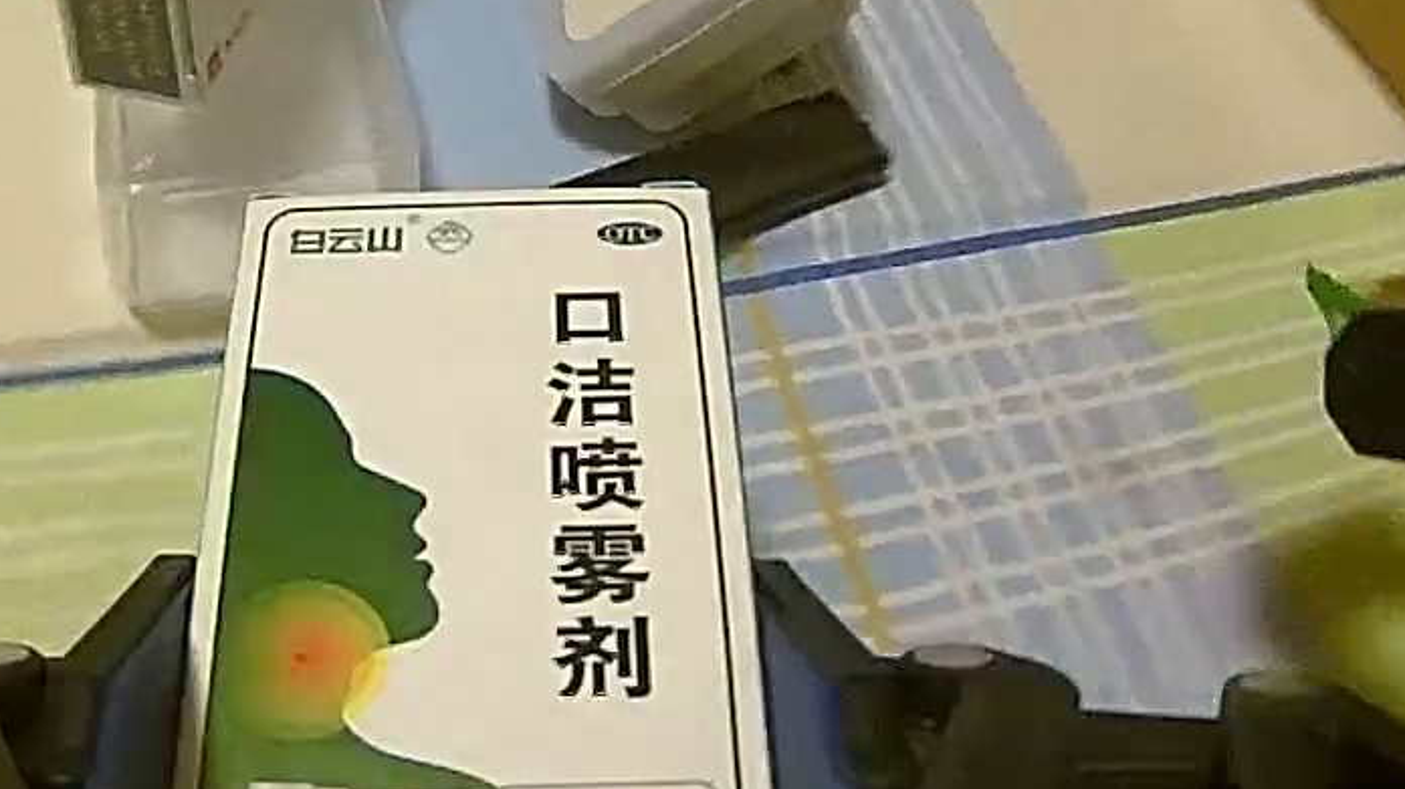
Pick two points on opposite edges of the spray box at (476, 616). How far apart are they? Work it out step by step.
Real size ≈ 5.2 cm
Edge pixels: (194, 626), (749, 608)
Size in pixels = √((749 - 194)² + (626 - 608)²) = 555 px
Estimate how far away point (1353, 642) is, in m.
0.220
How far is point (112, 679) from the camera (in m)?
0.113
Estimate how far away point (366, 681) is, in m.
0.133
